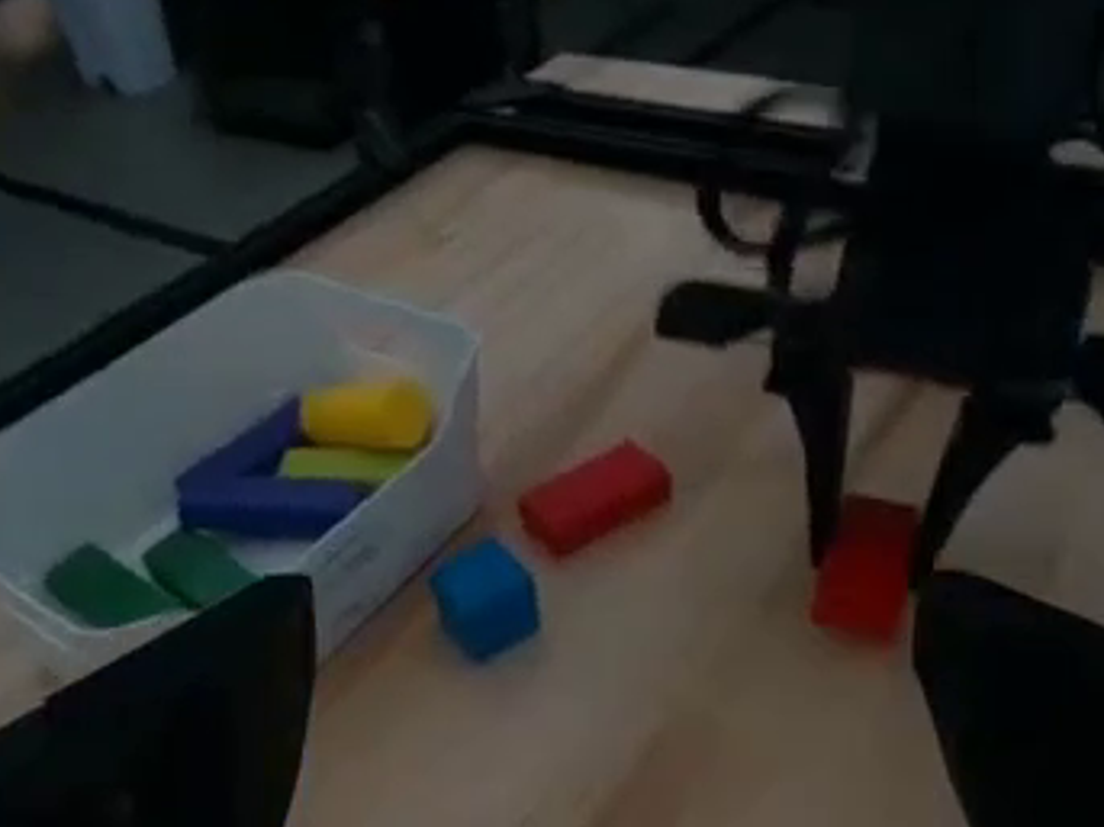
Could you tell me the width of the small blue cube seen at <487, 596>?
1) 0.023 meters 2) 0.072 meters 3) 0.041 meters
3) 0.041 meters
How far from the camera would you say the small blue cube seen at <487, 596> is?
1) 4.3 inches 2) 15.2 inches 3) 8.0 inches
2) 15.2 inches
